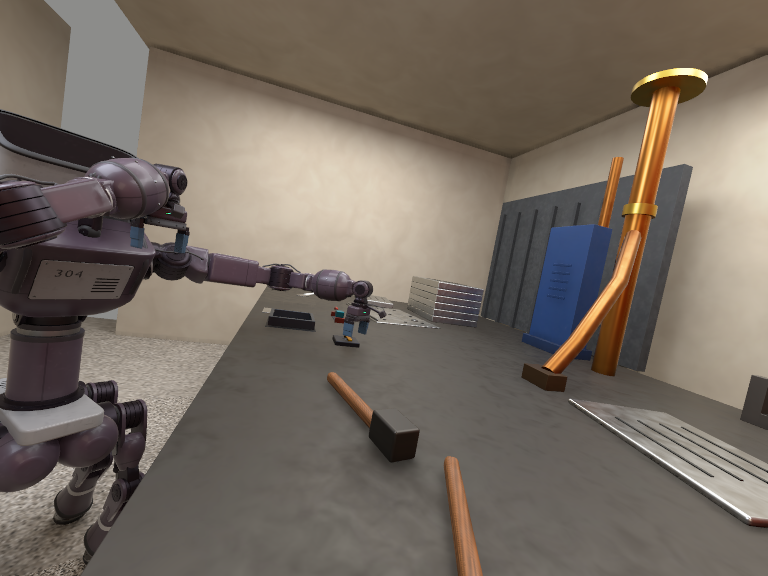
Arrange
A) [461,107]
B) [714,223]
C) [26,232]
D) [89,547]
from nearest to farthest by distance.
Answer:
[26,232]
[89,547]
[714,223]
[461,107]

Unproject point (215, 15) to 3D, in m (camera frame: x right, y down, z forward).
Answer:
(-1.344, -2.174, 2.615)

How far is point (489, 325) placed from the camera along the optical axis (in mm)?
2766

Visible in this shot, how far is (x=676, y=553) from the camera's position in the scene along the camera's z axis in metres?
0.49

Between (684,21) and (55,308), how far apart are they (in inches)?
130.41

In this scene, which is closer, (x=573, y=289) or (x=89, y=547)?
(x=89, y=547)

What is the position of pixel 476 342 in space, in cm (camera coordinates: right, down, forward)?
(53.4, 31.5, 189.3)

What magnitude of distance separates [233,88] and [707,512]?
14.305ft

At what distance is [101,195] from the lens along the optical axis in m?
0.62

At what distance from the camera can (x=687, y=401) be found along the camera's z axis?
4.580ft

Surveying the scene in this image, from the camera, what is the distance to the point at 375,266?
13.354 feet

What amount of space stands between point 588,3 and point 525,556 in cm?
272.1

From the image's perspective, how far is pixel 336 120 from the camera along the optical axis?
374.8 centimetres

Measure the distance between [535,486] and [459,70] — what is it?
3.11 m

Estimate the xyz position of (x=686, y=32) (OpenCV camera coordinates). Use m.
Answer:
(1.855, -1.567, 2.010)

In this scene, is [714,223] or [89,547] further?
[714,223]

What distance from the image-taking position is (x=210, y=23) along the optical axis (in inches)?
107.28

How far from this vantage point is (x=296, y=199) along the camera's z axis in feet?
12.23

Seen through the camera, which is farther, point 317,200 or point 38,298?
point 317,200

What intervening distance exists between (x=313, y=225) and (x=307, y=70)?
4.994ft

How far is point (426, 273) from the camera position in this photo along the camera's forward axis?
426.7cm

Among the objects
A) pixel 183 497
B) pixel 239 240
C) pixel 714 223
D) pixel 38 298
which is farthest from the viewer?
pixel 239 240

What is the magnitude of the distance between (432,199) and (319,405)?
3.77m
